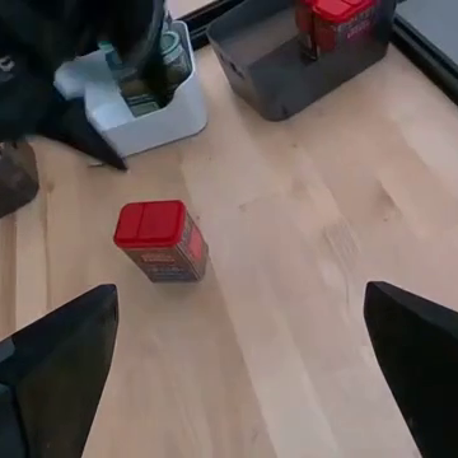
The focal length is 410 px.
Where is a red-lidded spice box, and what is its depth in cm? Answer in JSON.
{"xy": [157, 235], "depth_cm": 36.2}
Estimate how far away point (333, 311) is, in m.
0.360
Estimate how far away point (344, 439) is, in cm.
30.7
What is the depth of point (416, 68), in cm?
47.4
